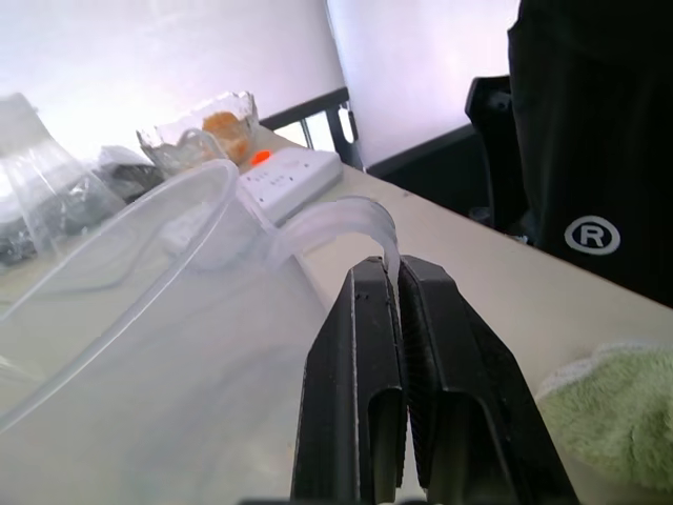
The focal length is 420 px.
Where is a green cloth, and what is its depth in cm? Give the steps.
Pixel: (611, 421)
Edge pixels: (604, 348), (604, 477)
Size in pixels = 477 − 348 = 129 px
Actual size ≈ 4.8 cm
Distance from the camera = focal length × actual size / size in pixels = 420 × 4.8 / 129 = 15.6 cm
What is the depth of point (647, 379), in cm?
14.3
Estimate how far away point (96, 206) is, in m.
0.45
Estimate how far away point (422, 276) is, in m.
0.08
